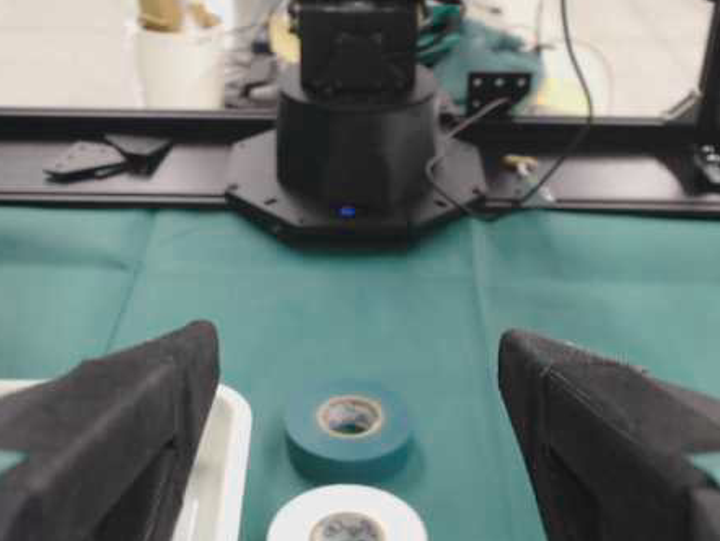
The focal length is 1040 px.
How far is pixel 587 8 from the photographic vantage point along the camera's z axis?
4248 millimetres

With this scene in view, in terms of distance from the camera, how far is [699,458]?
103 millimetres

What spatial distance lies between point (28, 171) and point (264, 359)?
1.345 feet

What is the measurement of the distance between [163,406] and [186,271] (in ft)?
2.293

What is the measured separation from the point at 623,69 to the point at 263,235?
9.619 ft

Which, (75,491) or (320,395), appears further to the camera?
(320,395)

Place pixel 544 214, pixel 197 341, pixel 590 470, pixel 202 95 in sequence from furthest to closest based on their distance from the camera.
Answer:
pixel 202 95 > pixel 544 214 > pixel 197 341 > pixel 590 470

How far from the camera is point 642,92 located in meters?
3.369

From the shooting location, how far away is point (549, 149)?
107.7cm

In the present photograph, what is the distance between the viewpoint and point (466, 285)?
0.814 metres

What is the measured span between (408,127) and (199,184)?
21.9 cm

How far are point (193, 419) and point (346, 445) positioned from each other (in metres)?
0.427

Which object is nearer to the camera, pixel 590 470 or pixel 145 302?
pixel 590 470

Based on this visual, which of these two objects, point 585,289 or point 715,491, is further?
point 585,289

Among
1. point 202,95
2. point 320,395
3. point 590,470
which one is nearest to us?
point 590,470

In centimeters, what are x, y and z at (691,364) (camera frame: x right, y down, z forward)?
(23.4, 6.6, 73.4)

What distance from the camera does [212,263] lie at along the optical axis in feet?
2.767

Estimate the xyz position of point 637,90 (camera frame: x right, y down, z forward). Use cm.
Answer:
(89.6, -58.0, 338.4)

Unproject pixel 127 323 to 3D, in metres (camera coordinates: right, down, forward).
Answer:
(-0.172, 0.039, 0.765)

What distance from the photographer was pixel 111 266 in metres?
0.839

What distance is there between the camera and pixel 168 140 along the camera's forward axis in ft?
3.466

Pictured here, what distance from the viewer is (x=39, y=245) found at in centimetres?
86.4

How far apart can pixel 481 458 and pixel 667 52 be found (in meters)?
3.419
